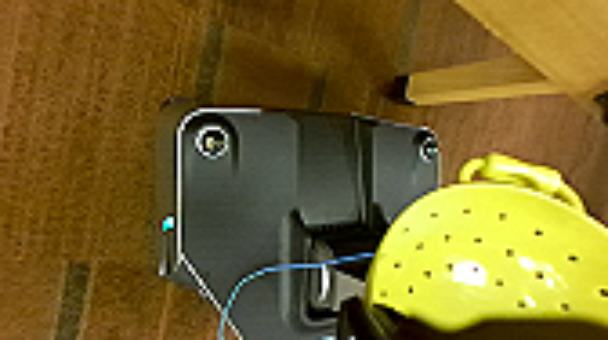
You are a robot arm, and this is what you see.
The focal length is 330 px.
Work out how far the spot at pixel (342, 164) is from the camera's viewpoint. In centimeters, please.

75.0 cm

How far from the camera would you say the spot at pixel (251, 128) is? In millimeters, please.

608 mm

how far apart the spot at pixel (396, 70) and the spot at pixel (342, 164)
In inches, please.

21.1 in

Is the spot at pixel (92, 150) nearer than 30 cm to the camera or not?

no

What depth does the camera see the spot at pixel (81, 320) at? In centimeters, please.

75.9 cm

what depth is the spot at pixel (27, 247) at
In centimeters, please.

69.4 cm

